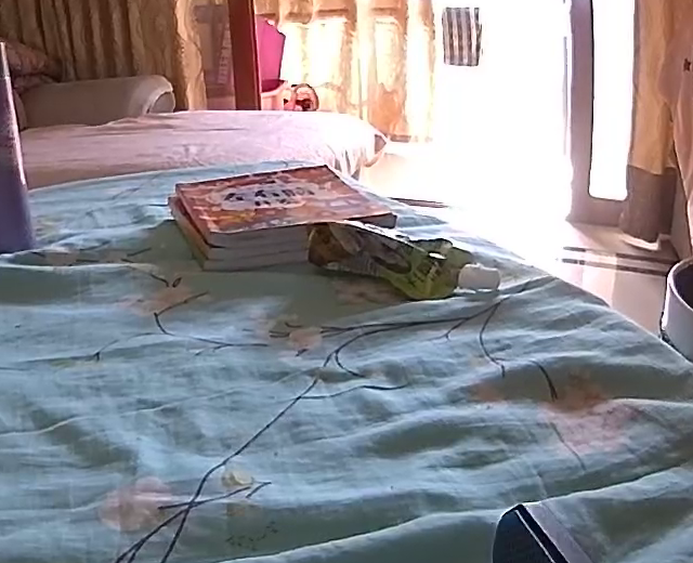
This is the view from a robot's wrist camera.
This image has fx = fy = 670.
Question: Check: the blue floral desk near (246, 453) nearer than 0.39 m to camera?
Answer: Yes.

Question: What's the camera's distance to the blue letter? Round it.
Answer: No blue letter in view, so I can't say.

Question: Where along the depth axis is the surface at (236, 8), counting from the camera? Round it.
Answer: 2.6 m.

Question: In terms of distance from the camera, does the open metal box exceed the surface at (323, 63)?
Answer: I can't answer that: there isn't an open metal box in the photo.

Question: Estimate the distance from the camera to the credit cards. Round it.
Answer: This photo doesn't show any credit cards.

